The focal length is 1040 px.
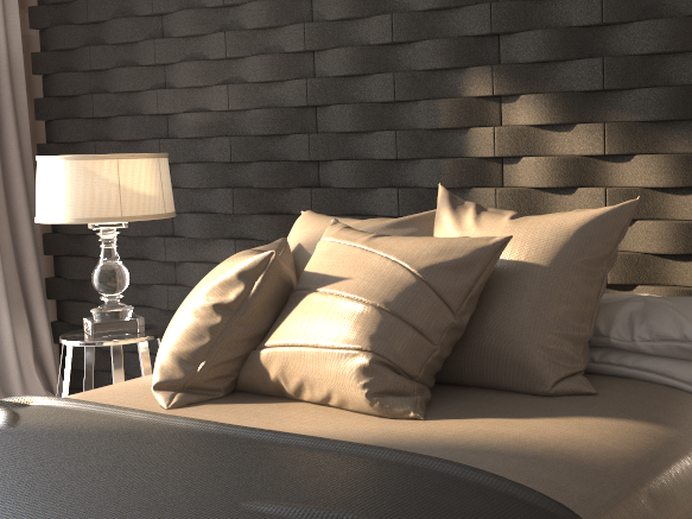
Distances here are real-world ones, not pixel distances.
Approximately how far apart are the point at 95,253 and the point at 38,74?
84 centimetres

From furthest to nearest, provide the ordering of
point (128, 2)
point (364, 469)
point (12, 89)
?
point (12, 89), point (128, 2), point (364, 469)

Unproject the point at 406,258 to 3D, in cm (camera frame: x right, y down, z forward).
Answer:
(15, 0, 254)

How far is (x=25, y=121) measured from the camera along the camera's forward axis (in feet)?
16.2

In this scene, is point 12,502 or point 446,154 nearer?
point 12,502

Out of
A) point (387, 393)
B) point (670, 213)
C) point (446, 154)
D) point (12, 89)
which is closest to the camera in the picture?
point (387, 393)

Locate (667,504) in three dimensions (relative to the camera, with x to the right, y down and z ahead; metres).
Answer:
(0.64, 0.49, 2.03)

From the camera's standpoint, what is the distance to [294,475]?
1.97 metres

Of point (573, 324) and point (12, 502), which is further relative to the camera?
point (573, 324)

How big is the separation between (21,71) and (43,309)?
1.06m

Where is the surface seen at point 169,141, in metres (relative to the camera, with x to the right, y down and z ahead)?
(-0.70, -0.47, 4.36)

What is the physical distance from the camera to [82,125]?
4720mm

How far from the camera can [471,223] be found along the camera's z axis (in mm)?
2769

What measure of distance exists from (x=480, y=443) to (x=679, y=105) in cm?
133

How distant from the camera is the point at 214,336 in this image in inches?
106

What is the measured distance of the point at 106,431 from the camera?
7.85 ft

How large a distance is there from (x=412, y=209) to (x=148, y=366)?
1066 millimetres

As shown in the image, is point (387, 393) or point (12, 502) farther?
point (387, 393)

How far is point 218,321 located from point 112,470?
0.65 metres

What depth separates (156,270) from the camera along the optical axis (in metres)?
4.52

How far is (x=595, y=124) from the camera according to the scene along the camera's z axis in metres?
3.12

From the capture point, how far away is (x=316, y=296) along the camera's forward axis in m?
2.59

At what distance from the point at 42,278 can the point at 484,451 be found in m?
3.28
